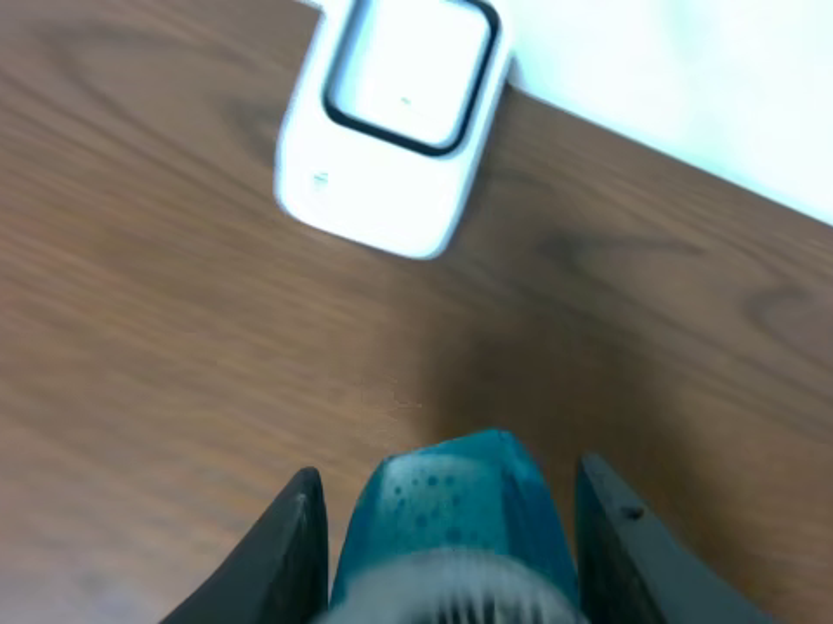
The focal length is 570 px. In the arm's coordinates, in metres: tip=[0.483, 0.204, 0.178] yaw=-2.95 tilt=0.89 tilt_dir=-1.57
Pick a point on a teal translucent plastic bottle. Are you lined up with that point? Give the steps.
Teal translucent plastic bottle: at (457, 494)
Where the gripper would land if lowered straight down: (432, 516)
Gap right in the image ≈ -0.001 m
Gap up in the image ≈ 0.002 m
Image right, in the arm's axes = (cos(yaw), sin(yaw)) = (cos(-2.95), sin(-2.95)) = (-0.982, -0.190)
Image up, in the arm's axes = (-sin(yaw), cos(yaw)) = (0.190, -0.982)
Move = gap right × image right + gap up × image up = -0.001 × (-0.982, -0.190) + 0.002 × (0.190, -0.982) = (0.001, -0.002) m
Target = tip + move = (0.483, 0.204) + (0.001, -0.002) = (0.484, 0.202) m
Length of the move = √(0.001² + (-0.002)²) = 0.002 m
Lined up (within 0.02 m)? 0.002 < 0.02, so yes
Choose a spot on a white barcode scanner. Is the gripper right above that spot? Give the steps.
White barcode scanner: at (406, 63)
Where the gripper would land if lowered straight down: (432, 516)
Gap right in the image ≈ 0.006 m, after correcting for the viewing angle (in raw pixels, the point is left of the landing spot)
Gap up in the image ≈ 0.203 m
Image right, in the arm's axes = (cos(yaw), sin(yaw)) = (cos(-2.95), sin(-2.95)) = (-0.982, -0.190)
Image up, in the arm's axes = (-sin(yaw), cos(yaw)) = (0.190, -0.982)
Move = gap right × image right + gap up × image up = 0.006 × (-0.982, -0.190) + 0.203 × (0.190, -0.982) = (0.033, -0.200) m
Target = tip + move = (0.483, 0.204) + (0.033, -0.200) = (0.516, 0.004) m
Length of the move = √(0.033² + (-0.200)²) = 0.203 m
Lined up (within 0.02 m)? 0.203 ≥ 0.02, so no
